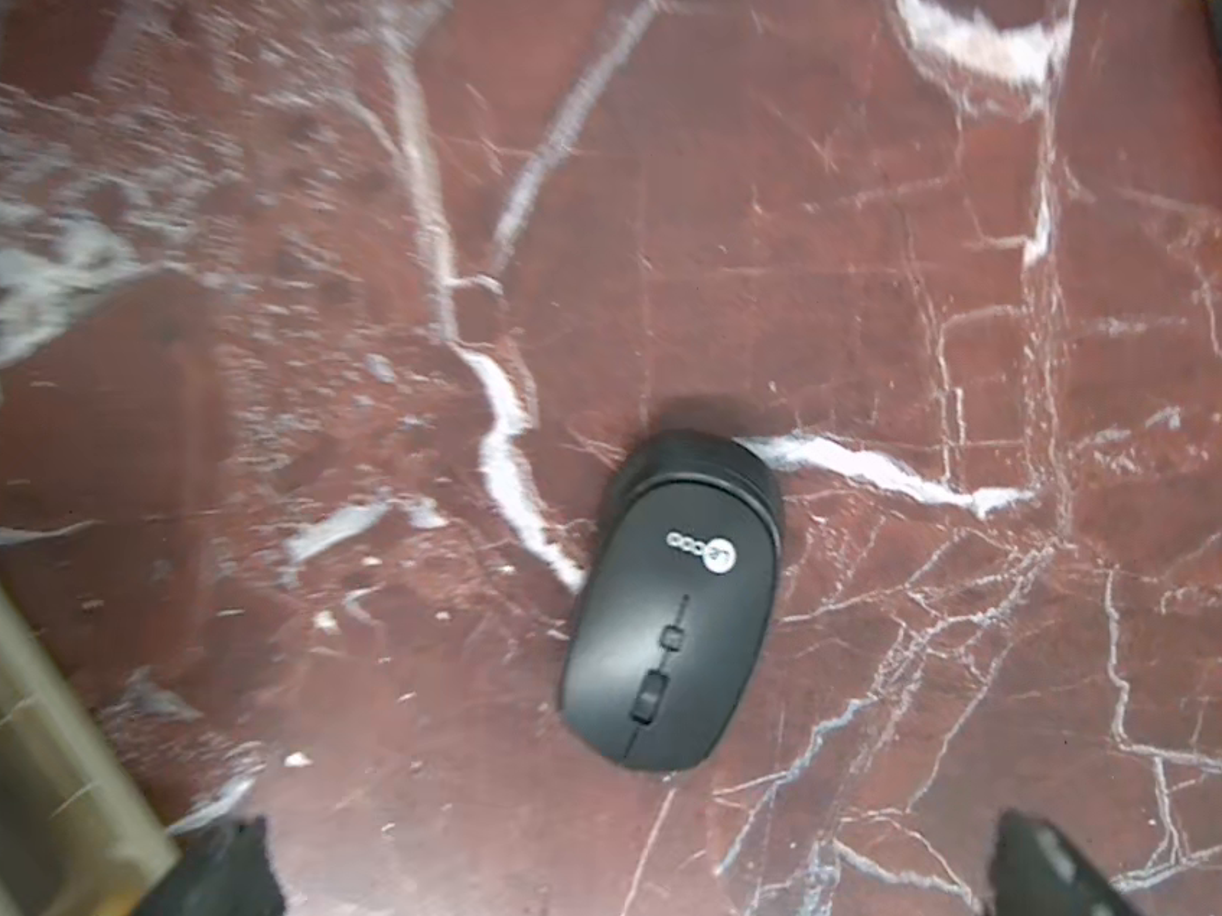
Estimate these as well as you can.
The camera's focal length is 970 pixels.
Width of the black mouse please. Roughly is fine. Say it as you would aloud.
Six centimetres

distance camera the black mouse
Roughly is fine. Say it as you would aloud.
Twenty-nine centimetres

